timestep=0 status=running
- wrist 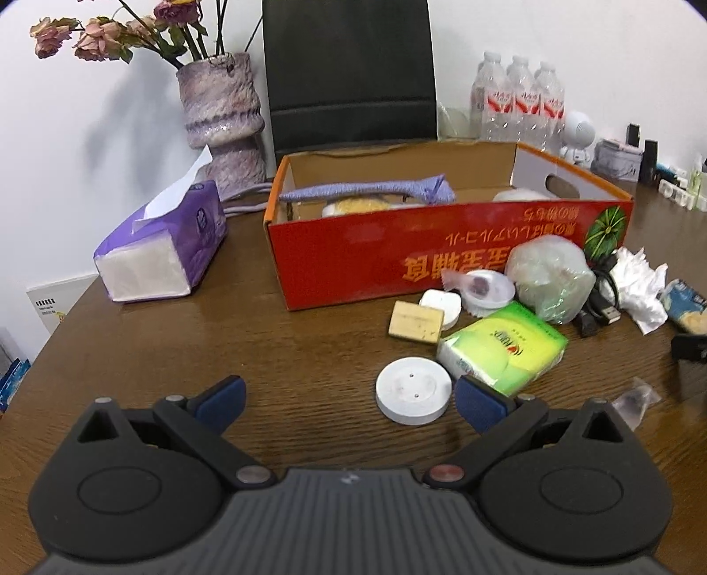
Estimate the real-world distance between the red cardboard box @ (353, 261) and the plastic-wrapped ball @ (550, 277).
~5.1 inches
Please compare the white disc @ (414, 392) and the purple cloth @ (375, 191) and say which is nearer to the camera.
the white disc
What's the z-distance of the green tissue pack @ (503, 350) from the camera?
~6.6 inches
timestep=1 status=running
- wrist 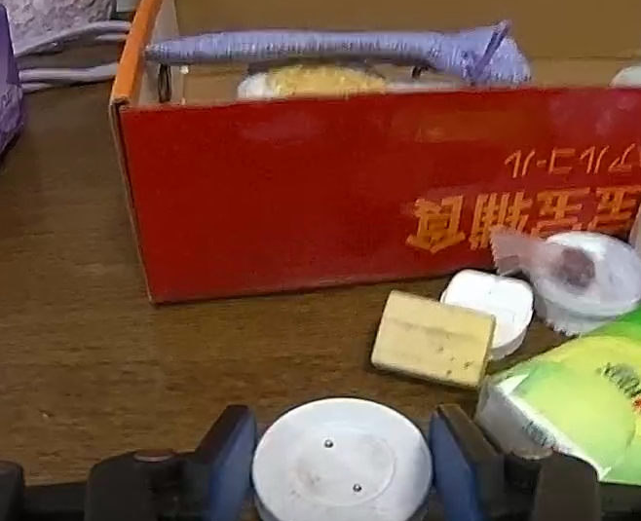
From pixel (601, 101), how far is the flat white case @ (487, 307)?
~3.0 inches
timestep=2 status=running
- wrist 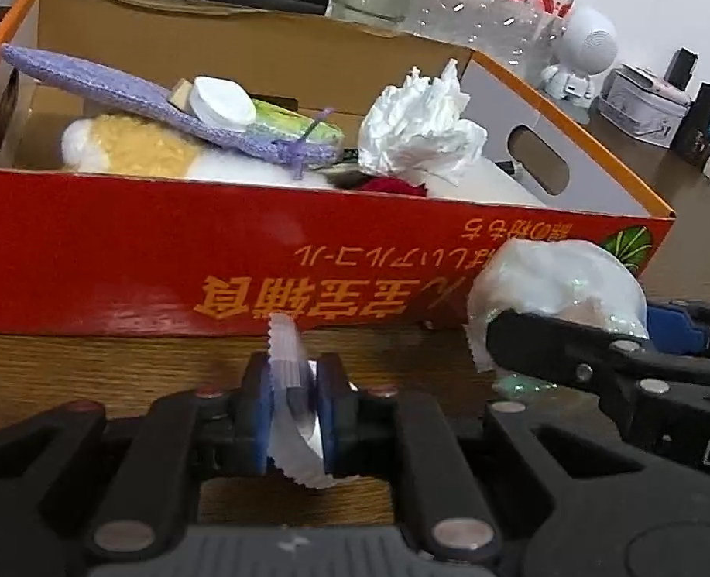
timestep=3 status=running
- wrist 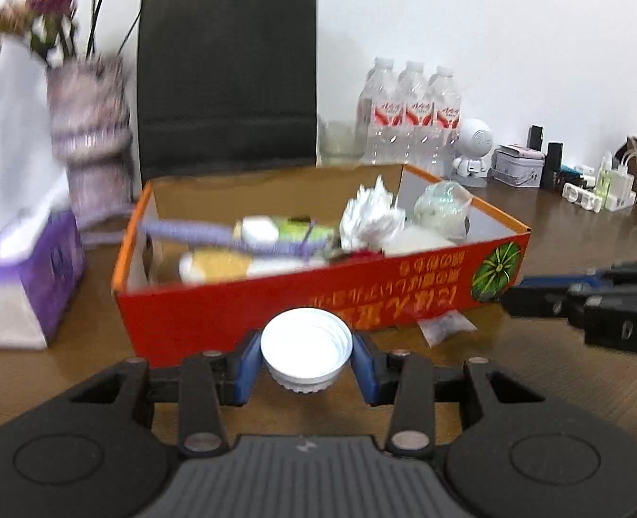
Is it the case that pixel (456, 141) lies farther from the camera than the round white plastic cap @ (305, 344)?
yes
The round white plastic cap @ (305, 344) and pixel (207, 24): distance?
~18.1 inches
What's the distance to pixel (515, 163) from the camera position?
~26.0 inches
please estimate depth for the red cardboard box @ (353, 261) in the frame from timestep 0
~8.8 inches
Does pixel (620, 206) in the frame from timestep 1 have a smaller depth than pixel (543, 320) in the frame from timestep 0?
no
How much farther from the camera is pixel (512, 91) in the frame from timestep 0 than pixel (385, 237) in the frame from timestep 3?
7.1 inches
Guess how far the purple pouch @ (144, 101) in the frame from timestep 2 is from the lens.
~7.7 inches
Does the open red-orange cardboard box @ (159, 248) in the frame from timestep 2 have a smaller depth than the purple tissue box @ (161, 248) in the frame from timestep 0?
yes
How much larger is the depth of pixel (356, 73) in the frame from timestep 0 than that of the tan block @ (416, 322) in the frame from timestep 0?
~8.4 inches
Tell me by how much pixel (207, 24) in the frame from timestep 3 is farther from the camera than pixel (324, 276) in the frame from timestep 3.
~6.9 inches
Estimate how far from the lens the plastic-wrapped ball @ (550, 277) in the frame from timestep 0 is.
~7.1 inches
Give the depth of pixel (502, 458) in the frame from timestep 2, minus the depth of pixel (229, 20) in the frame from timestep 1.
-12.8 inches
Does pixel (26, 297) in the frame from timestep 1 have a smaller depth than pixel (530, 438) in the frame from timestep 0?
no
